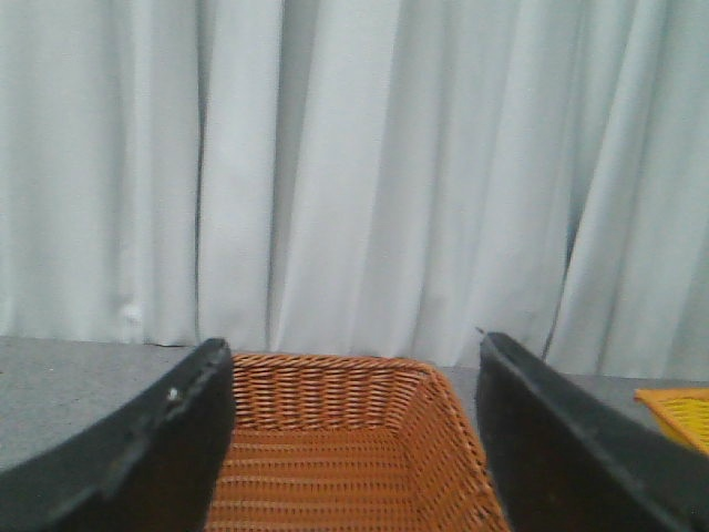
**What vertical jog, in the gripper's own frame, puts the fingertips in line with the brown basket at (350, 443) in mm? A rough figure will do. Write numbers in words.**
two hundred sixty-two millimetres down

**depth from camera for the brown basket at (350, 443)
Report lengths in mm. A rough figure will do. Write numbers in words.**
four hundred eighty-three millimetres

